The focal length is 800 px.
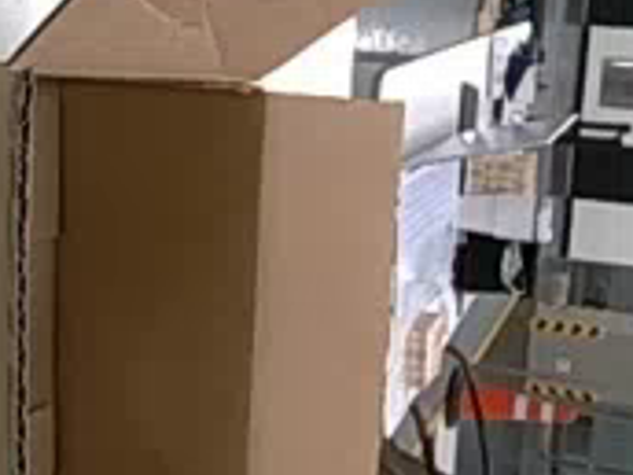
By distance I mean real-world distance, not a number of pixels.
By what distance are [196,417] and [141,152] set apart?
4.65 inches

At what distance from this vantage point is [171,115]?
0.357 meters

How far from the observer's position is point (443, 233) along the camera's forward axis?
4.822ft

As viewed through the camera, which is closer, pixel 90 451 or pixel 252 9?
pixel 252 9

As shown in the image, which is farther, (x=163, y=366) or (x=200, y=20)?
(x=163, y=366)

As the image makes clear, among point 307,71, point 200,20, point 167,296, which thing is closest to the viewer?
point 200,20

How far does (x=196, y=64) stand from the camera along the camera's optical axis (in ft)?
1.055

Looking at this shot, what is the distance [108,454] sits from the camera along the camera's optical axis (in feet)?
1.261

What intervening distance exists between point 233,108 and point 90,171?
0.250 feet

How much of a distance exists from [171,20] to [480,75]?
143.0cm

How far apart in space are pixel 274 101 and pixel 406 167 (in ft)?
2.798

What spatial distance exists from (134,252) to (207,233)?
0.122 ft

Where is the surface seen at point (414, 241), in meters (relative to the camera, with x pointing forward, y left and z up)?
(1.302, -0.163, -0.006)

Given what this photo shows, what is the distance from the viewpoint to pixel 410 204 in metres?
1.251

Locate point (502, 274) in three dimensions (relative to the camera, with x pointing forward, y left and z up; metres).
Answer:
(1.663, -0.397, -0.079)

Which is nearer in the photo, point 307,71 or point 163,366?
point 163,366

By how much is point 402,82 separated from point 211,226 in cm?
88.6

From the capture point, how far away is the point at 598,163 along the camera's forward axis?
10.480m

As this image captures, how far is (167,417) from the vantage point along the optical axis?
36.9 centimetres

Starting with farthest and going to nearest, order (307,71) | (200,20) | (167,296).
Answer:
(307,71) → (167,296) → (200,20)

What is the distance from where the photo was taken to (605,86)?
33.516 ft

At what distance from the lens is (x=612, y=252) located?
10609 millimetres

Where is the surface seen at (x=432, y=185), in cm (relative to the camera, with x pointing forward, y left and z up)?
(136.5, -20.2, 8.9)
